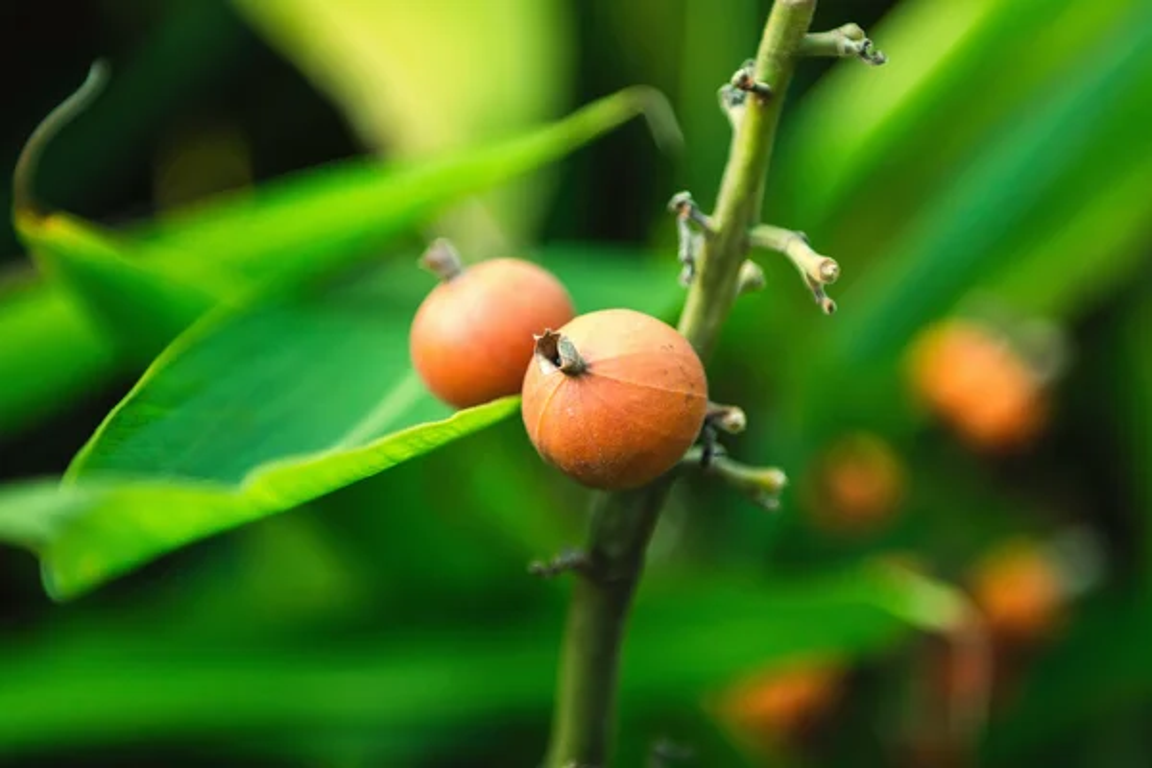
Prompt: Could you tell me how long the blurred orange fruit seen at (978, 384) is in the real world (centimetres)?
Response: 2.2 cm

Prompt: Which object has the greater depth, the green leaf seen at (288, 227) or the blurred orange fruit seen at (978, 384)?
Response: The blurred orange fruit

